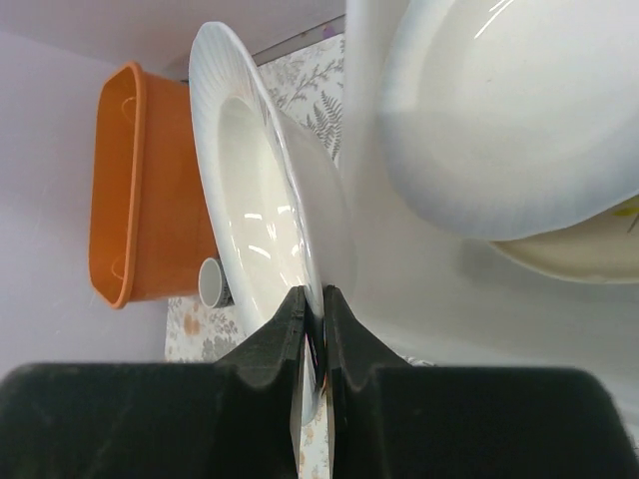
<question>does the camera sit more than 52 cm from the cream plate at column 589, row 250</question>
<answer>no</answer>
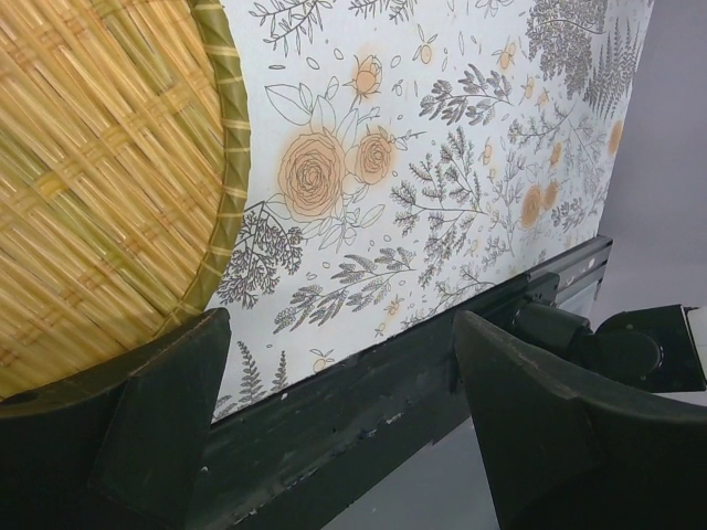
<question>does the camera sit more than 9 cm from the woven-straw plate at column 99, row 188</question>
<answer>yes</answer>
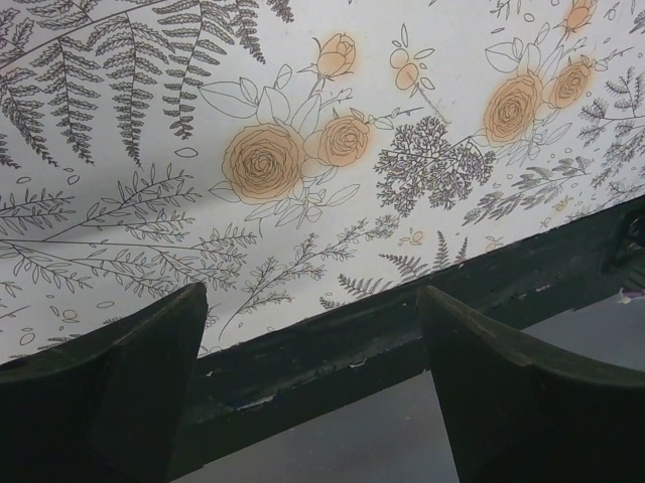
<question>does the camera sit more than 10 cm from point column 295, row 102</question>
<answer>yes</answer>
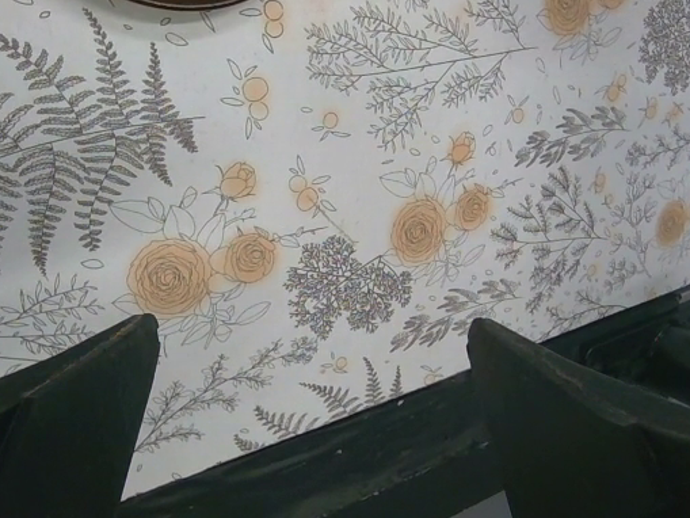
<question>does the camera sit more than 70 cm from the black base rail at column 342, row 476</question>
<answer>no</answer>
